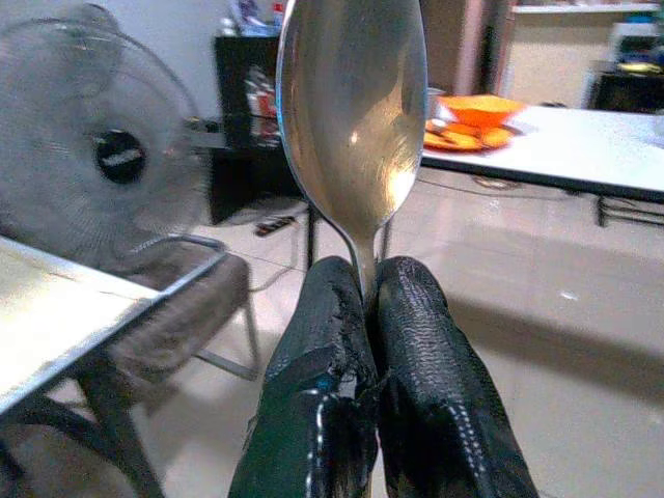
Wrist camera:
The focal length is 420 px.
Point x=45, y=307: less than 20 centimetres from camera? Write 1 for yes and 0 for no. 0
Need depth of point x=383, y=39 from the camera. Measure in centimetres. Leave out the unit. 10.4
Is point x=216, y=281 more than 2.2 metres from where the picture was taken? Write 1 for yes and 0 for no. 0
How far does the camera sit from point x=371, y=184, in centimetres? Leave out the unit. 10.6
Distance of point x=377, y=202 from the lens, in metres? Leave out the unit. 0.107
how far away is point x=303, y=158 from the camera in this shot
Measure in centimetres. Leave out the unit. 10.0
